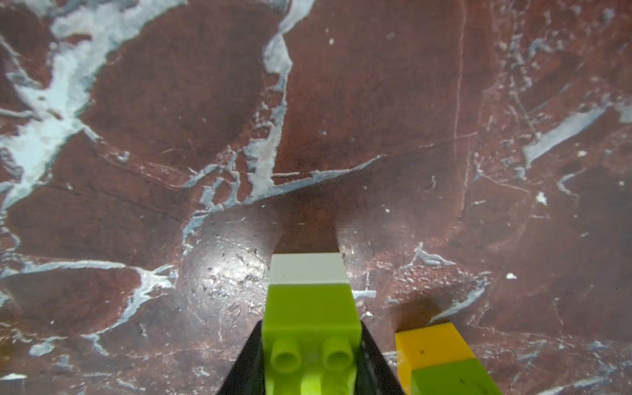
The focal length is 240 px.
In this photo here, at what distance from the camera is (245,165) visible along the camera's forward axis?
0.094 m

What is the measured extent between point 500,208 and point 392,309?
69 millimetres

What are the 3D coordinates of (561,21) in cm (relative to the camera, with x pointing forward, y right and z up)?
(8.7, 8.8, 5.9)

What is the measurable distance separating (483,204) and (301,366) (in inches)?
3.92

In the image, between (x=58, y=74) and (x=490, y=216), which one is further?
(x=490, y=216)

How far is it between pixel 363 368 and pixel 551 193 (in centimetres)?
11.1

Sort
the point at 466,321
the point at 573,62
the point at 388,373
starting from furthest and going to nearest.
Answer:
the point at 466,321 > the point at 573,62 > the point at 388,373

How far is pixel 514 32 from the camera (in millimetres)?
86

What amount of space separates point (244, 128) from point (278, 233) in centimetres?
4.4

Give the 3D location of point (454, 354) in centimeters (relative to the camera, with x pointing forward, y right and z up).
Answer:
(11.8, 6.8, -7.2)

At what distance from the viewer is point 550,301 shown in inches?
5.25

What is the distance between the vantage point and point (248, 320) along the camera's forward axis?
0.120 m

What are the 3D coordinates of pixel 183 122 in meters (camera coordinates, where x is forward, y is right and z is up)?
(0.087, -0.050, 0.026)

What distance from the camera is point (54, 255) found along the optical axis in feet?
0.327

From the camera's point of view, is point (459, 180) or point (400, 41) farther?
point (459, 180)

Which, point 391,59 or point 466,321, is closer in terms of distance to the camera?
point 391,59

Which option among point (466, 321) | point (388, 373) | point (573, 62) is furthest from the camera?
point (466, 321)

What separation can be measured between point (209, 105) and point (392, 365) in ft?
0.523

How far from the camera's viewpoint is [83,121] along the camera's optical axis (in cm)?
8.4

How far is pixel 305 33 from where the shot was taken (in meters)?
0.081

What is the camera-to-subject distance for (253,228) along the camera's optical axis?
104mm

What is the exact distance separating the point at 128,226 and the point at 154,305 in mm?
40

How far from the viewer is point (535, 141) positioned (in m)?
0.101
